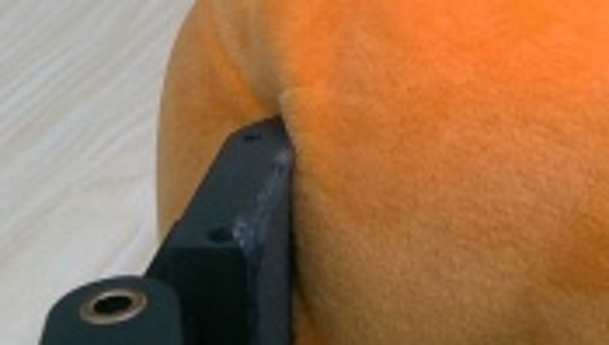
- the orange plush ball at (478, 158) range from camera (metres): 0.079
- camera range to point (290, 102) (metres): 0.089
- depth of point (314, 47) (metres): 0.088
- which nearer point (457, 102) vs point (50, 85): point (457, 102)
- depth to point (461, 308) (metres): 0.080
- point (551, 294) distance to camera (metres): 0.078
